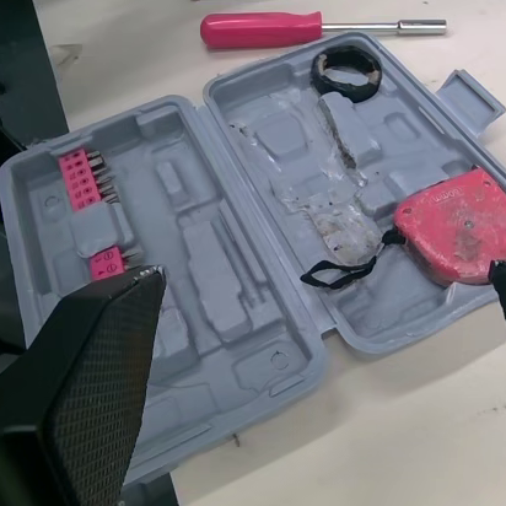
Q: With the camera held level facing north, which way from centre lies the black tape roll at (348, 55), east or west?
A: east
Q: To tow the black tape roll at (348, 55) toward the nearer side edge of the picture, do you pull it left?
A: no
